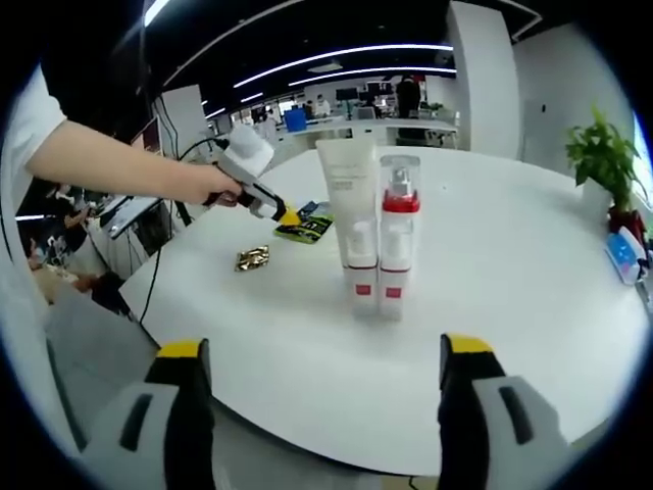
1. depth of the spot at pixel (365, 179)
Looks like 0.20 meters.
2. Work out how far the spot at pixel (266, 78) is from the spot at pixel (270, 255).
Straight line: 5.59 meters.
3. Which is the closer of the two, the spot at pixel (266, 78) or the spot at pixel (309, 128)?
Looks like the spot at pixel (309, 128).
